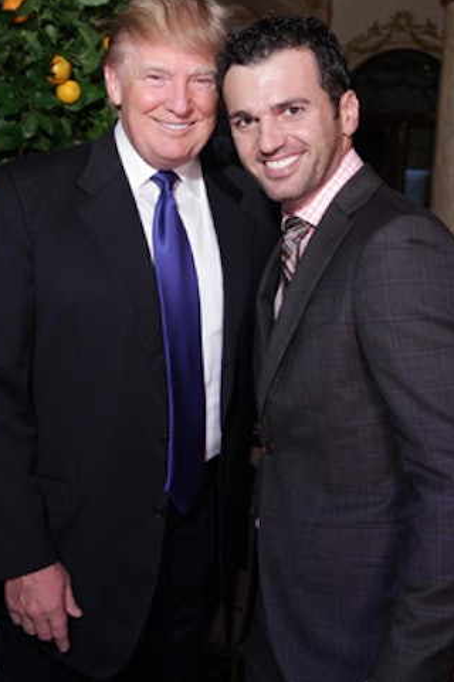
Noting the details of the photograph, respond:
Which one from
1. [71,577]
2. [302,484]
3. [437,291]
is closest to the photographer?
[437,291]

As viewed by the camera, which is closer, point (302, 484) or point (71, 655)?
point (302, 484)

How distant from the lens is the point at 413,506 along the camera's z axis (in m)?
1.11

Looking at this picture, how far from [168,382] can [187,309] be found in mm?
140

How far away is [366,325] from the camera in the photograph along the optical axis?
109 cm

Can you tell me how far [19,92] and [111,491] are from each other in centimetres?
92

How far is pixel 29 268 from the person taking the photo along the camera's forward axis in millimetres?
1352

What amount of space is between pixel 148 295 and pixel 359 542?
0.54 m

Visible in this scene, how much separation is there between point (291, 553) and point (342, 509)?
13 centimetres

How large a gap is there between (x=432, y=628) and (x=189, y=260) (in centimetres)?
76

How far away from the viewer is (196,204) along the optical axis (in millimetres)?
1609

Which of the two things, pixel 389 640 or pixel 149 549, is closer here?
pixel 389 640

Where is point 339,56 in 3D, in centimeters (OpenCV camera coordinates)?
(18, -45, 125)

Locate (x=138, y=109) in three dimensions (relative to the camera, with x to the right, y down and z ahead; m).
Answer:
(-0.16, -0.42, 1.45)

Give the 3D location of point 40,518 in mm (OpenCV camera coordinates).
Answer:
(-319, 303, 1392)

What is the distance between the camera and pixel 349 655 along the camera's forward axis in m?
1.27

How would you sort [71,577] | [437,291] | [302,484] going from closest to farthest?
1. [437,291]
2. [302,484]
3. [71,577]

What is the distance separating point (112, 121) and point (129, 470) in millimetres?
890

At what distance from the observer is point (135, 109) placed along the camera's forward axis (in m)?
1.46

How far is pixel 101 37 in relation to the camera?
1.82m

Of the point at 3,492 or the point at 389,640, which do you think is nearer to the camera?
the point at 389,640

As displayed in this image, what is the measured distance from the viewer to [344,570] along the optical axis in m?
1.23

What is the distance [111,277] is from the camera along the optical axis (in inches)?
54.9
